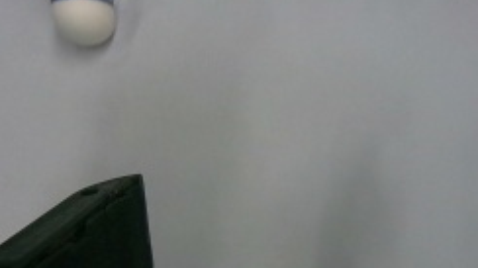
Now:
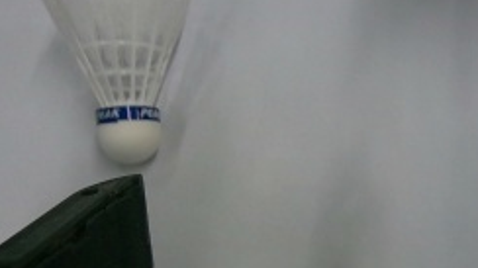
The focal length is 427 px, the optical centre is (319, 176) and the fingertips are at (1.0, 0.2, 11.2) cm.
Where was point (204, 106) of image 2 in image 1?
[159, 1]
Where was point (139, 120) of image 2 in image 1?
out of view
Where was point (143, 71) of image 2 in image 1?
out of view
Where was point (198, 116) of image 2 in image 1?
[153, 10]
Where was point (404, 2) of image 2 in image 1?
out of view
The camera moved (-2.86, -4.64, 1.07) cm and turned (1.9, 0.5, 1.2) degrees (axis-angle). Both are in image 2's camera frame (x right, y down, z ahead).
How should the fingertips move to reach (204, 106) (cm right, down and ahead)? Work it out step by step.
Same point in image 1: (159, 1)
Lens distortion: small
With the camera's turn undone = (159, 1) rotated by (-1.9, -0.5, -1.2) degrees = (153, 20)
Shift in y = 20 - 106 = -86 px
Pixels from centre = 20 - 176 = -156 px
Depth = (focal length * move down - pixels from centre * move ahead) / shift = (427 * (-4.64) - (-156) * 1.07) / (-86) = (-1981.28 - (-166.92)) / (-86) = -1814.36 / (-86) = 21.1 cm
Right of the camera = (x - centre x) * depth / focal length = (204 - 319) * 21.1 / 427 = -5.7 cm
Down from the camera = (y - centre y) * depth / focal length = (106 - 176) * 21.1 / 427 = -3.5 cm
Offset = (right, down, depth) - fingertips = (-5.7, -3.5, 21.1) - (1.0, 0.2, 11.2) = (-6.7, -3.7, 9.9) cm
Is that point where the fingertips would close? no
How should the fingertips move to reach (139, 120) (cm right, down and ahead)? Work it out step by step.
Same point in image 1: out of view, so can't triangulate
Depth ~ 17.5 cm
Right of the camera = (x - centre x) * depth / focal length = (139 - 319) * 17.5 / 427 = -7.4 cm
Down from the camera = (y - centre y) * depth / focal length = (120 - 176) * 17.5 / 427 = -2.3 cm
Offset = (right, down, depth) - fingertips = (-7.4, -2.3, 17.5) - (1.0, 0.2, 11.2) = (-8.4, -2.5, 6.3) cm
Is that point where the fingertips would close? no
